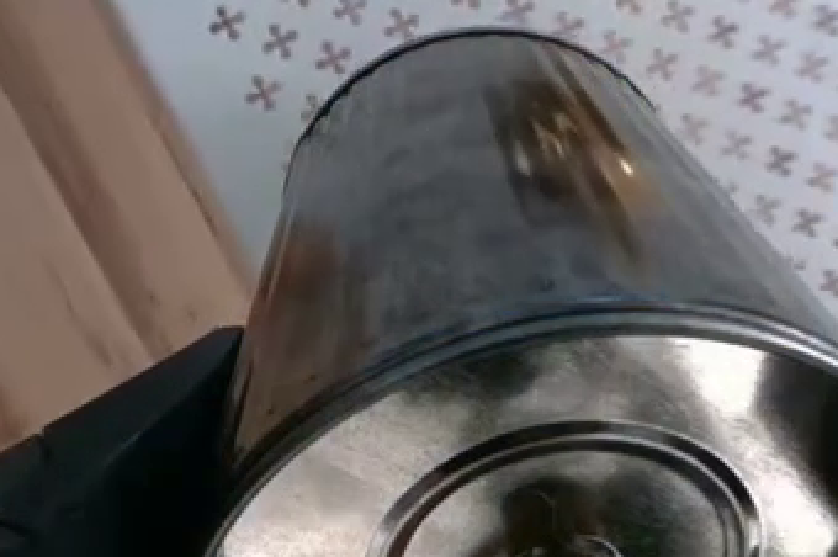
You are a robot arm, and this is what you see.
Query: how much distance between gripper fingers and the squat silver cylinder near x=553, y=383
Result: Approximately 36 millimeters.
